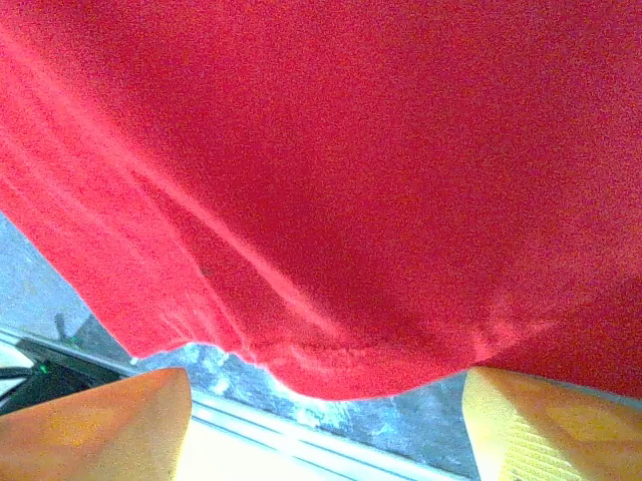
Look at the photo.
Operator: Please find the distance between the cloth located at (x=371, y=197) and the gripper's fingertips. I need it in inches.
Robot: Measured from the fingertips, the cloth located at (x=371, y=197) is 1.9 in away.
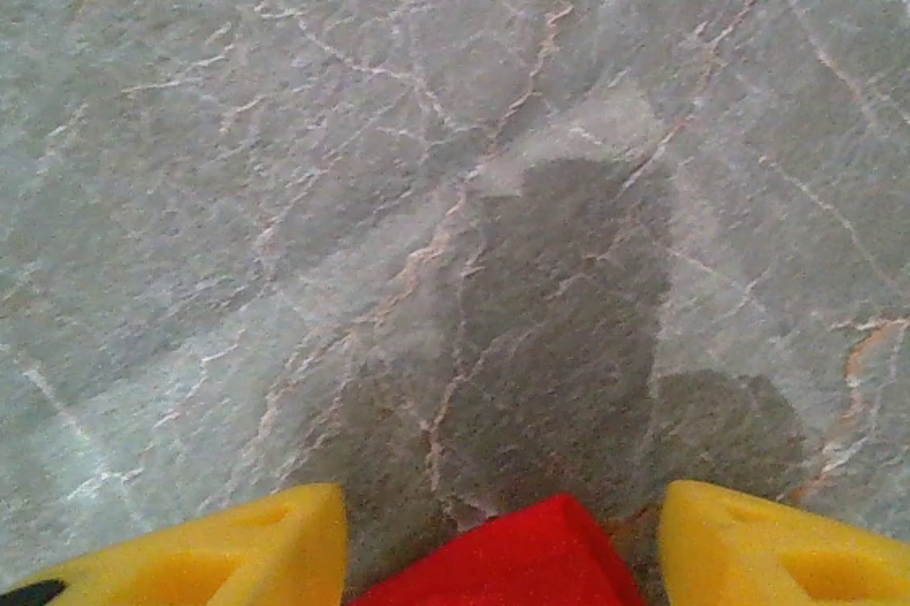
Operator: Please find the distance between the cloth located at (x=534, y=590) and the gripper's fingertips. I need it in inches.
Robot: Measured from the fingertips, the cloth located at (x=534, y=590) is 0.4 in away.
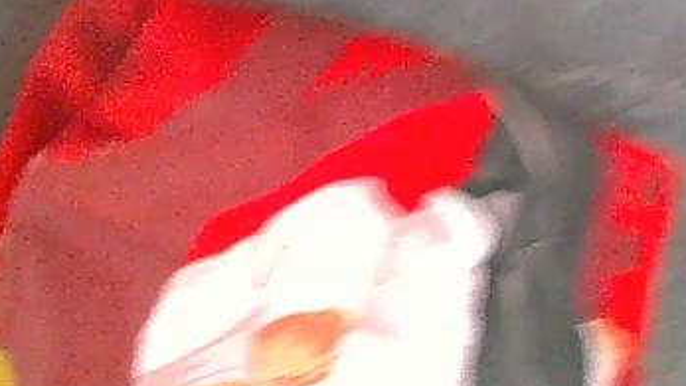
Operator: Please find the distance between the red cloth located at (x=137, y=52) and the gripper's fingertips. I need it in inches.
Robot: Measured from the fingertips, the red cloth located at (x=137, y=52) is 3.6 in away.
